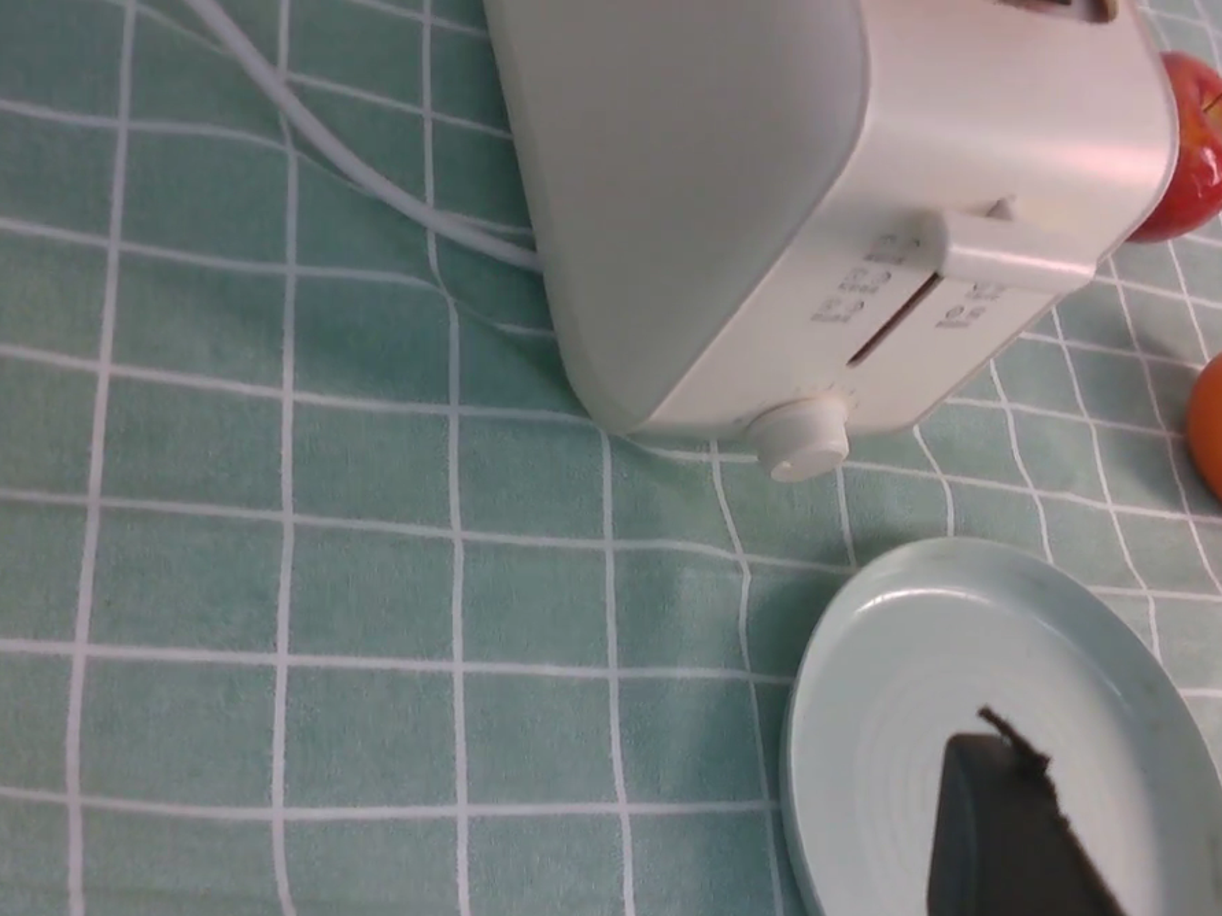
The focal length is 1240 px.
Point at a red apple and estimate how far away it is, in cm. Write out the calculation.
Position in the image: (1214, 159)
Opposite edges: (1183, 231), (1213, 68)
Apparent span = sqrt((1213 - 1183)**2 + (231 - 68)**2) = 166 px
Real span ~ 7.7 cm
Distance = focal length * real span / apparent span = 1240 * 7.7 / 166 = 57.5 cm
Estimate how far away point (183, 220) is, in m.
0.361
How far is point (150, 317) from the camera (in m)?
0.345
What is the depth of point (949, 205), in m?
0.307
